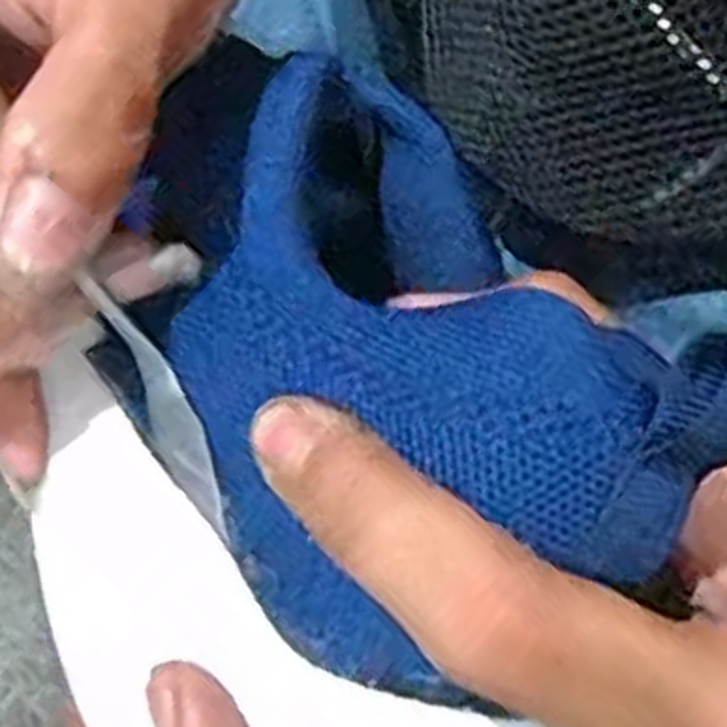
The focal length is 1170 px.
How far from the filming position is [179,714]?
17.9 centimetres

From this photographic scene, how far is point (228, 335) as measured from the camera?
7.78 inches

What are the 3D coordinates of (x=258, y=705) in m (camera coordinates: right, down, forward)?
(-0.017, 0.053, 0.195)

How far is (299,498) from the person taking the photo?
0.173m

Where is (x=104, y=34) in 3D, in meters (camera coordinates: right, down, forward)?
(-0.041, -0.052, 0.176)

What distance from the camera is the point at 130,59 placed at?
0.572ft

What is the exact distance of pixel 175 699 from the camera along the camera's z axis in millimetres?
180

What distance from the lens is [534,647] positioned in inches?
6.23

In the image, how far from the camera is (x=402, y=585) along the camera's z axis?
0.163 metres

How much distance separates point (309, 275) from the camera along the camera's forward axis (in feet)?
0.656

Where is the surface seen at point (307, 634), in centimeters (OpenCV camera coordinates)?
(-0.9, 4.0, 18.4)

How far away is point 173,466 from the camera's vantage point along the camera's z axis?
0.196m
